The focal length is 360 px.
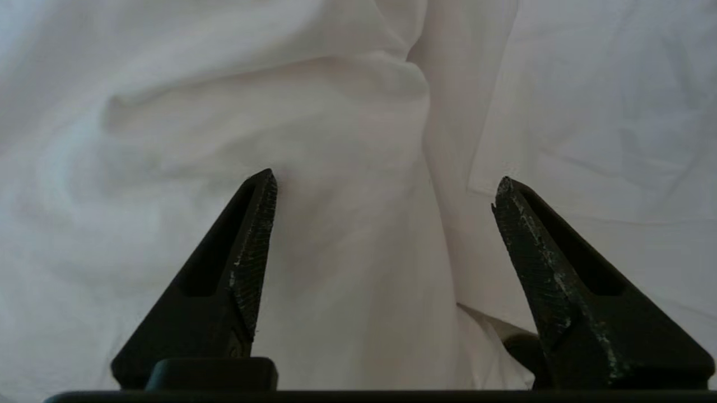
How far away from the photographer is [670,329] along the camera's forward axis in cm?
6.9

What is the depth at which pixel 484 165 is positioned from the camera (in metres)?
0.204

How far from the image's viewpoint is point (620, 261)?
0.186 meters

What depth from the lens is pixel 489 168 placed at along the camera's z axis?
0.669 ft
